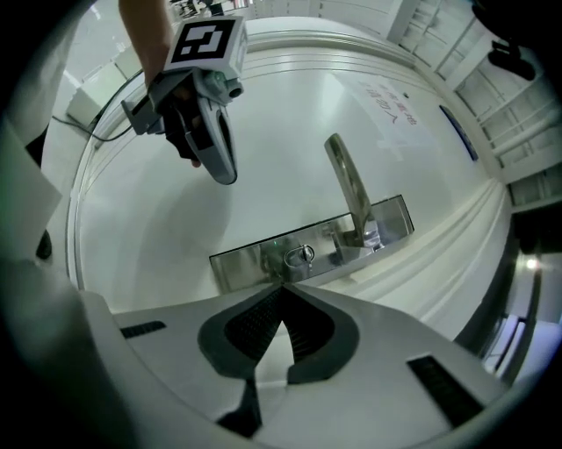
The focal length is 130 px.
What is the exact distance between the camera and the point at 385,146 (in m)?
0.205

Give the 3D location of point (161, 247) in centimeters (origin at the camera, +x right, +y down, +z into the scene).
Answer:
(-21.9, 5.0, 18.5)

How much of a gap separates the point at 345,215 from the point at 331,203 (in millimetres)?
27

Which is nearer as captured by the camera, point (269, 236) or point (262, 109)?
point (269, 236)

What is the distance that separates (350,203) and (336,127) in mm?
182

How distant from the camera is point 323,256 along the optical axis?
0.166m

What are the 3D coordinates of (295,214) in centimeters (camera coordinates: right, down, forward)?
(1.7, -0.8, 19.0)

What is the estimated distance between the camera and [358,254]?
16.5 cm

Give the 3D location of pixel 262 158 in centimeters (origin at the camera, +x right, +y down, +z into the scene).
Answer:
(-3.5, -10.2, 20.6)

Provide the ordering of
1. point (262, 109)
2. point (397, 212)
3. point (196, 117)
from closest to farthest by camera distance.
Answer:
point (196, 117), point (397, 212), point (262, 109)

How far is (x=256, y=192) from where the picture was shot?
0.646 ft

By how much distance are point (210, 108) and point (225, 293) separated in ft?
0.750

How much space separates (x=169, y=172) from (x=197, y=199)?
101mm

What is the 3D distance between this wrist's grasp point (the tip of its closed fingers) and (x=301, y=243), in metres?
0.075

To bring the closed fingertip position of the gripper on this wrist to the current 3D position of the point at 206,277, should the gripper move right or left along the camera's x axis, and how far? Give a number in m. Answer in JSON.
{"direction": "left", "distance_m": 0.110}

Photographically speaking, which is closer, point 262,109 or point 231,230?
point 231,230

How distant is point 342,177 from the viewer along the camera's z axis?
5.25 inches

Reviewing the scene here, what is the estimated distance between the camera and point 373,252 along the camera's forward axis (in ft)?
0.549

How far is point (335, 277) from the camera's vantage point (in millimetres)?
162

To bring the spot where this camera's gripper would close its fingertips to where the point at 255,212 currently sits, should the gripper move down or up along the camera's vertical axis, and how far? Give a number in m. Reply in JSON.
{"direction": "up", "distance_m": 0.064}

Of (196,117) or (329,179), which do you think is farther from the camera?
(329,179)

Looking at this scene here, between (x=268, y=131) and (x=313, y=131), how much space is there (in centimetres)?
8.1

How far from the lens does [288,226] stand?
7.36 inches

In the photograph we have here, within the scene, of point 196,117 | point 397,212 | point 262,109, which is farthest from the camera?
point 262,109

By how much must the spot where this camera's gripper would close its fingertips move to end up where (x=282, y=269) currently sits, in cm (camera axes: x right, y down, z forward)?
(0.5, 1.2, 6.1)

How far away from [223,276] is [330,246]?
15.6 cm

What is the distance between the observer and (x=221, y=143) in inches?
4.84
